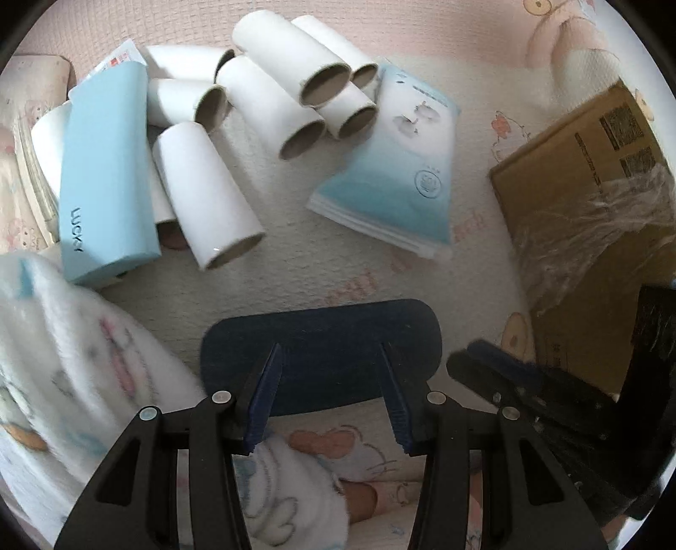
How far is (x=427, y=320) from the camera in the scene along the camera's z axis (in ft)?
0.587

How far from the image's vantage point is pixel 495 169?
0.708ft

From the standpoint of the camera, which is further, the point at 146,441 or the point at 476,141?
the point at 476,141

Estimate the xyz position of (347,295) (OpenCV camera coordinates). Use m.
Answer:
(0.010, 0.009, 0.196)

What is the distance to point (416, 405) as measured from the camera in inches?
2.84

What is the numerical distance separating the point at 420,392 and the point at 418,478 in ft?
0.667

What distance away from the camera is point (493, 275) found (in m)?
0.218

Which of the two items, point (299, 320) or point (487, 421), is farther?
point (299, 320)

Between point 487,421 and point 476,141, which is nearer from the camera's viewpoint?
point 487,421

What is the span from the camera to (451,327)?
0.697ft

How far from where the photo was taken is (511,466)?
0.136ft

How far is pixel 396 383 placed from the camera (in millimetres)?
84

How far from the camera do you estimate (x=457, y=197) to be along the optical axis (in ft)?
0.730

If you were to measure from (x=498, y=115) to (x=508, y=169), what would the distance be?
4.70 inches

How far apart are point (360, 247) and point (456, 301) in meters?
0.100

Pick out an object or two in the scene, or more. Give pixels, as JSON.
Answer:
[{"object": "pink mat", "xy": [442, 37]}, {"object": "dark blue oval case", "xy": [320, 335]}, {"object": "wipes pack", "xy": [398, 170]}, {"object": "cardboard carton", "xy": [591, 178]}, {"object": "light blue box", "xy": [104, 170]}]

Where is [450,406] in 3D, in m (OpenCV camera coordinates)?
(0.036, 0.038, 0.068)

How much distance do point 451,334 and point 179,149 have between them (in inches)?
9.85
